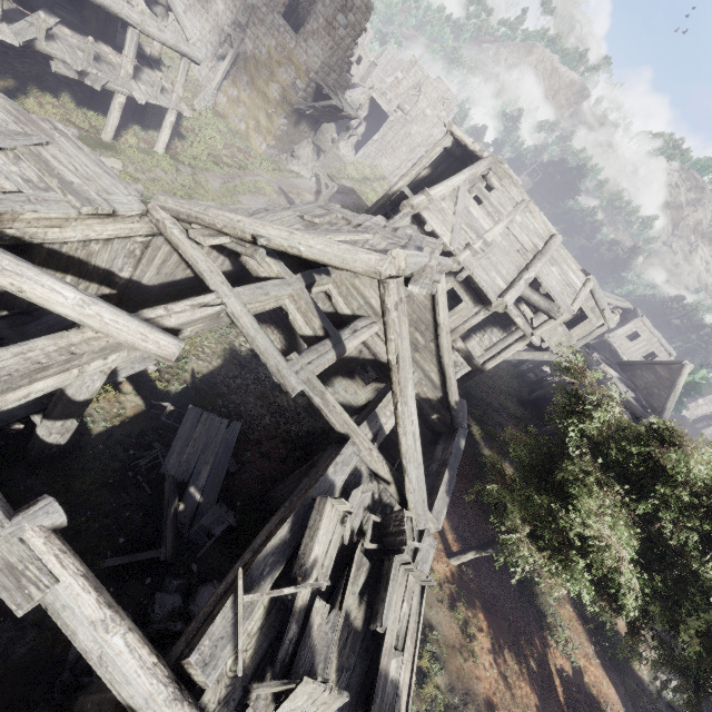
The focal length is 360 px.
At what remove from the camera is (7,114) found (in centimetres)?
651

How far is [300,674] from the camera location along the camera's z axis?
424 cm

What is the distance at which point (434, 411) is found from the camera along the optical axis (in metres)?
11.5

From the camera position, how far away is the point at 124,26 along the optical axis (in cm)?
1705

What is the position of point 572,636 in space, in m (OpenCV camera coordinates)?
(7.27, 9.44, 11.97)

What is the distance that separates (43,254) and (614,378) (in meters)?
26.0

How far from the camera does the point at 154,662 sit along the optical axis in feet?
11.7

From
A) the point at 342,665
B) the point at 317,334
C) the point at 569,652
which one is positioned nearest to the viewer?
the point at 342,665

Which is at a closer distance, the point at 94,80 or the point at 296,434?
the point at 296,434

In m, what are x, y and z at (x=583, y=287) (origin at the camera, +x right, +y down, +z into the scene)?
(9.90, -2.98, 15.48)

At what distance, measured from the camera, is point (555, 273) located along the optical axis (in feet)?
49.4

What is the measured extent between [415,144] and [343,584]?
4916 cm

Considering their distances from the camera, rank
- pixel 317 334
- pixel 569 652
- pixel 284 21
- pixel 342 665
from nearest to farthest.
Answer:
pixel 342 665 < pixel 317 334 < pixel 569 652 < pixel 284 21

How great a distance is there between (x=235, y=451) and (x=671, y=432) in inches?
410

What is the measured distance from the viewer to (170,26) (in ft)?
84.2

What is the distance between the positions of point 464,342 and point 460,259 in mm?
7266

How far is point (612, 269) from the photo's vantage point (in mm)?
65625

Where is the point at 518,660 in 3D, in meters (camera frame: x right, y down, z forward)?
(4.65, 8.67, 10.15)

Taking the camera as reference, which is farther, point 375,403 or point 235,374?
point 235,374

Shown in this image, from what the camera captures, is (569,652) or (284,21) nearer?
(569,652)

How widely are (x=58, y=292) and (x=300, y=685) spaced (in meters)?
5.48

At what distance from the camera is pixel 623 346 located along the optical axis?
31672mm

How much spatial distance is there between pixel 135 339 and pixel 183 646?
393 centimetres
